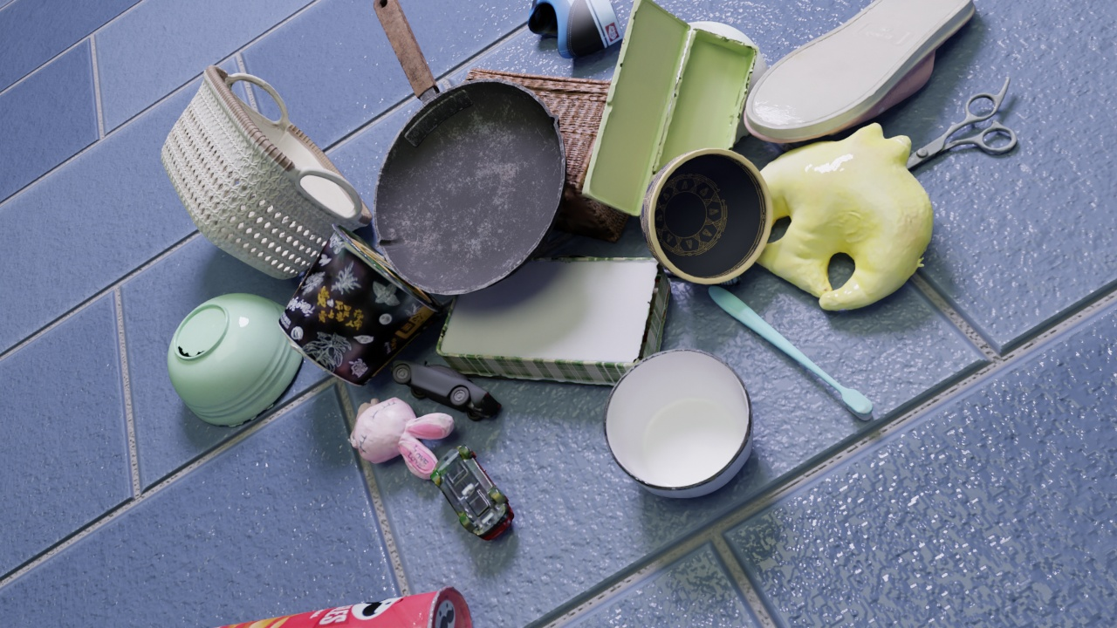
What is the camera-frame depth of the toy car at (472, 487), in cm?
68.2
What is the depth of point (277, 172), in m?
0.83
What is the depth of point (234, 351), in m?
0.81
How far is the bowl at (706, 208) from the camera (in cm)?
69.2
